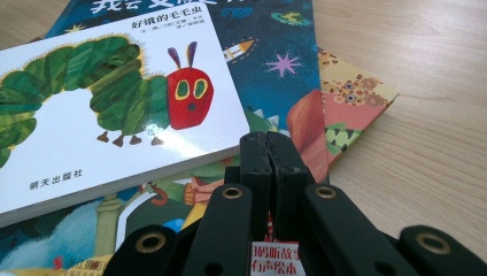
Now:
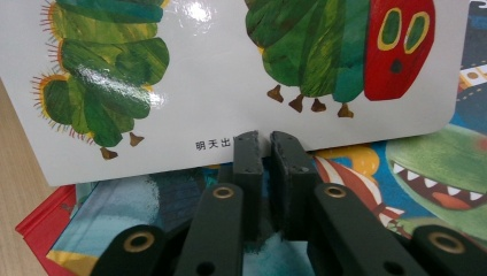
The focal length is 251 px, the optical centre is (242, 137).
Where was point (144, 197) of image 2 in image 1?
out of view
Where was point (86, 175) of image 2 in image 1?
out of view
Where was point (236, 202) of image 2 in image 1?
on the gripper
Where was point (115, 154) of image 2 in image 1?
out of view
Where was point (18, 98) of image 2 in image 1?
out of view
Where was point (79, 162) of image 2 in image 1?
out of view
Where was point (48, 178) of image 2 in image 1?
out of view
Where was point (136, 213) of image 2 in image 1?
out of view
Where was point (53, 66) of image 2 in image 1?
out of view
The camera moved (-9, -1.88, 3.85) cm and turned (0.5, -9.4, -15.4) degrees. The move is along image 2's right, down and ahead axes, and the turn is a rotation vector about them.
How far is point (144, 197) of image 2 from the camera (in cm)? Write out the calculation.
In image 1: out of view, so can't triangulate
Depth by eye: about 11.6 cm
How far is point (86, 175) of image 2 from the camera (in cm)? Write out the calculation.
In image 1: out of view, so can't triangulate
Depth by eye: about 9.7 cm
